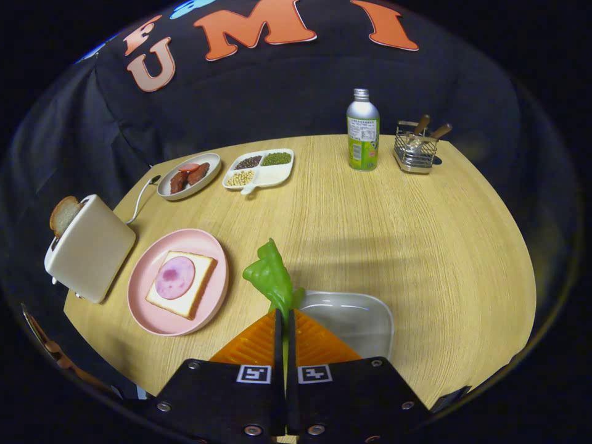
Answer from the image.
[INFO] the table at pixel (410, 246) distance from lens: 0.26 meters
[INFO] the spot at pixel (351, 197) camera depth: 0.36 meters
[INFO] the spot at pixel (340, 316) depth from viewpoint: 0.21 meters
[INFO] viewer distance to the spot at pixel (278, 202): 0.38 meters
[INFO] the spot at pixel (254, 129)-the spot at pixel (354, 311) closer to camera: the spot at pixel (354, 311)
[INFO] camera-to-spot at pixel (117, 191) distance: 0.82 meters
